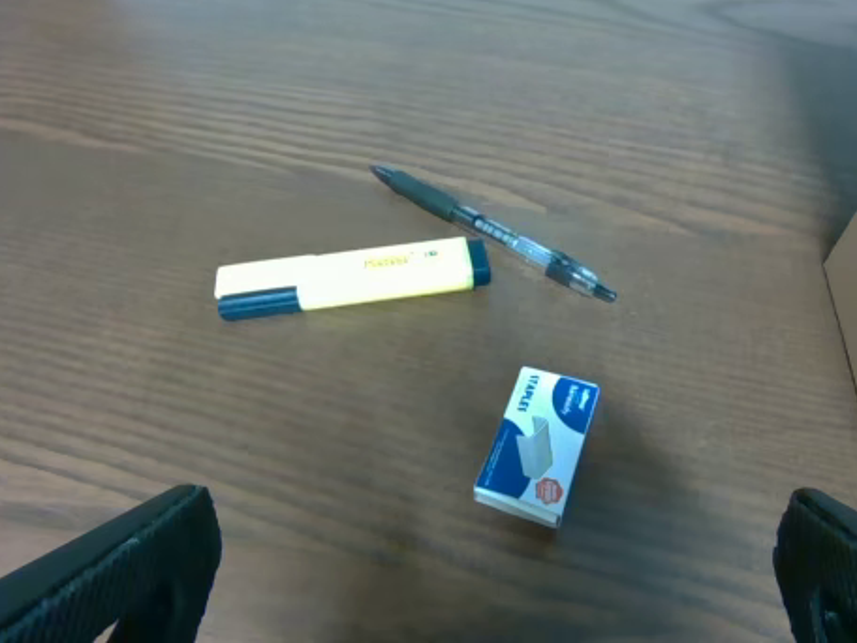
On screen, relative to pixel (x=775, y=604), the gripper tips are higher.
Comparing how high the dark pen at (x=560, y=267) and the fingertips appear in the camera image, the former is higher.
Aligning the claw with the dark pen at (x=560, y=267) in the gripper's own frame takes 31 mm right and 35 mm down.
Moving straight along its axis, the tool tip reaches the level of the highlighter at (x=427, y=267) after 176 mm.
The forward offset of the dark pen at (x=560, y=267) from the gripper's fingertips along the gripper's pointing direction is 187 mm.
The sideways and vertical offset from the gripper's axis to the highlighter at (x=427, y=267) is 28 mm left and 31 mm down.
